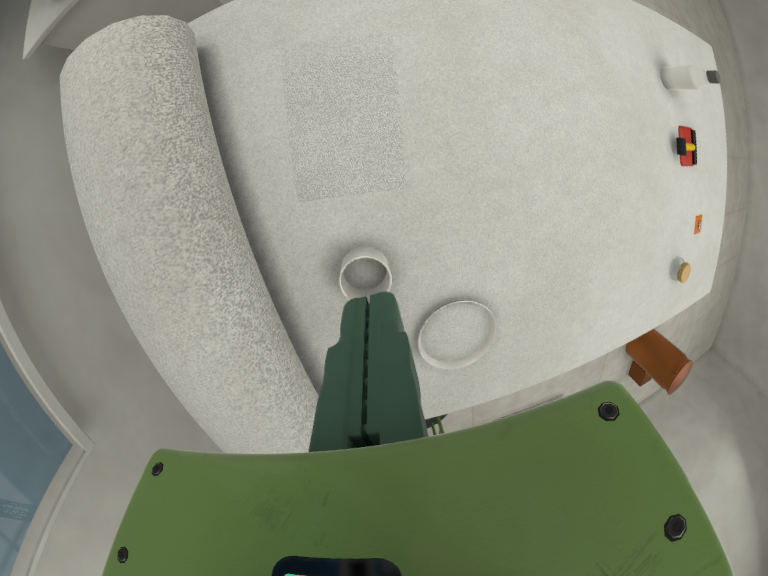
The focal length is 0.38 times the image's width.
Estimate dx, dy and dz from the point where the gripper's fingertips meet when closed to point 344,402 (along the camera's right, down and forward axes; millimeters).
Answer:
(-6, 26, -75)

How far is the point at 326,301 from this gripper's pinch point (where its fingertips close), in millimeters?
430

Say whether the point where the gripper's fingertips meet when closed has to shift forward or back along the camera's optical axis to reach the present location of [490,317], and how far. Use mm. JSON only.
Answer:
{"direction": "forward", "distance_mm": 457}

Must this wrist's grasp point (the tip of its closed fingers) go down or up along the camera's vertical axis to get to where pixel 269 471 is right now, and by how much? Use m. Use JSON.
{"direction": "down", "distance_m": 0.030}

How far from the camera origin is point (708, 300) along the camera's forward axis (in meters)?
1.775

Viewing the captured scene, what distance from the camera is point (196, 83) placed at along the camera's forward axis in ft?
0.962

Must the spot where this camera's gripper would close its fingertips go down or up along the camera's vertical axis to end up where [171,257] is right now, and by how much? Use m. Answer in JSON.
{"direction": "up", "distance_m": 0.043}

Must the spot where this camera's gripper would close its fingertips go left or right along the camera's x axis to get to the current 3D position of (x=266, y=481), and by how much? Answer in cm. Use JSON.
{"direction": "left", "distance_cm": 1.6}

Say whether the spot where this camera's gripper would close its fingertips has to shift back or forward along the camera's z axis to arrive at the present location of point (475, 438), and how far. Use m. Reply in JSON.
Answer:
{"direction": "back", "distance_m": 0.105}

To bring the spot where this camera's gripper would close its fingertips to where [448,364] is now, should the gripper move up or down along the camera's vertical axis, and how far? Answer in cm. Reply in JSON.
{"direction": "down", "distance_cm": 17.5}

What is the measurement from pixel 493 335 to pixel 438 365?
143 mm

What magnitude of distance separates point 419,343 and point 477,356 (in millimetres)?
154

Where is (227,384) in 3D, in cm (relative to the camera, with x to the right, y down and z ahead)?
(-23.5, 14.5, 37.4)

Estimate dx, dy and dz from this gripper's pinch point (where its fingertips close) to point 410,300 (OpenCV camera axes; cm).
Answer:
(5.8, 2.1, 43.0)

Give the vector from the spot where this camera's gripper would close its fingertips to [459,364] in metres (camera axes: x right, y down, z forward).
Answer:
(0.182, 0.176, 0.502)

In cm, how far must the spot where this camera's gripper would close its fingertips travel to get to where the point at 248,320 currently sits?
32.4

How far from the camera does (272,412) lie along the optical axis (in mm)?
433

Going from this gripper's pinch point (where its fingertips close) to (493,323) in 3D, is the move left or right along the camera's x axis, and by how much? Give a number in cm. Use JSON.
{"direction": "right", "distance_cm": 24.7}

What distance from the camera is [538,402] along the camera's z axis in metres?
1.882
